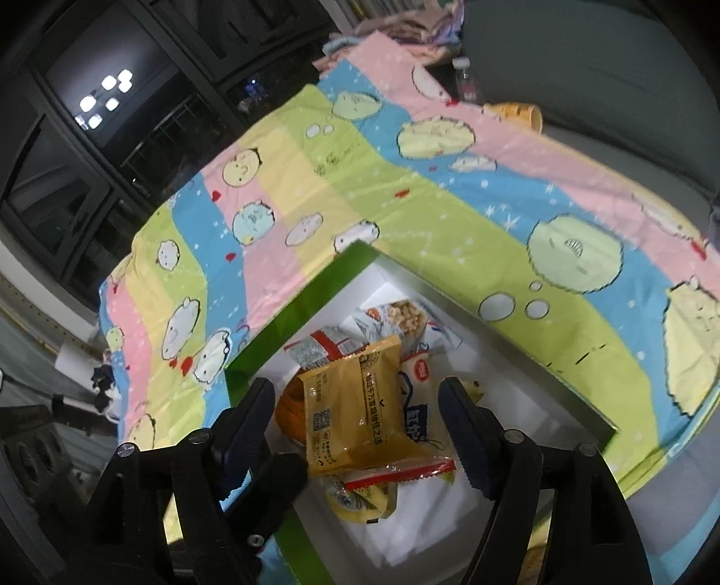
Query: Range to the white-and-blue packet at [421, 405]?
Result: 166 millimeters
Query: From this vantage point, how far off is the yellow cup at [518, 113]?
Result: 368 millimeters
Query: Tell which is farther away: the yellow packet at [356, 405] or the small bottle at [466, 81].
Result: the small bottle
Query: does the peanut packet at [401, 317] sit closer to the lens than the spot at pixel [375, 434] does
Result: no
Query: If I'm looking through this camera, how far away is the spot at pixel [512, 380]?
Result: 188 millimeters
Query: Which lies at the greater depth: the spot at pixel [345, 230] or the spot at pixel [388, 474]?
Result: the spot at pixel [345, 230]
Query: Find the distance between the spot at pixel [576, 318] and the camera.
Result: 193 millimeters
Query: From where this photo was taken, how far away is the spot at pixel [290, 490]?
Result: 84 millimeters
